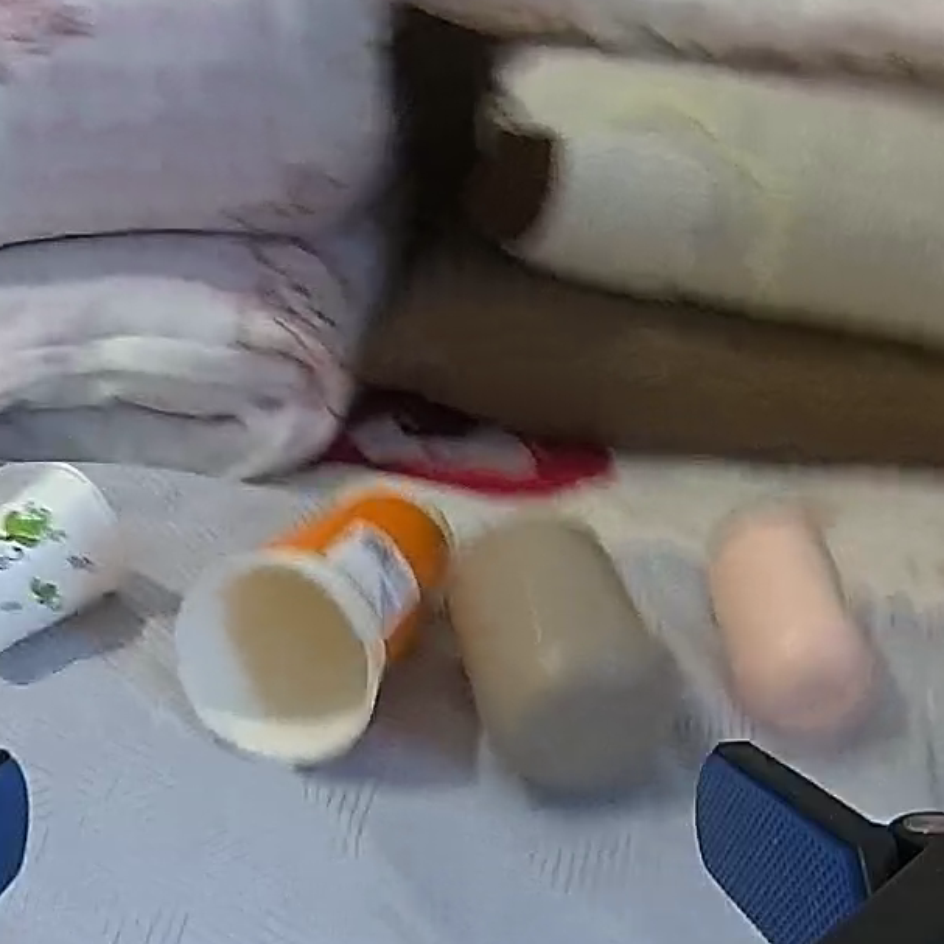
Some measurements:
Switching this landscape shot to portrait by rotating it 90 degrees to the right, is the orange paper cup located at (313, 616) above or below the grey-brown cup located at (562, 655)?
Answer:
Above
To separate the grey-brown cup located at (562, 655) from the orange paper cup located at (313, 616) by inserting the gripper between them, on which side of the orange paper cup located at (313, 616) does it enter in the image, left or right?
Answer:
Right
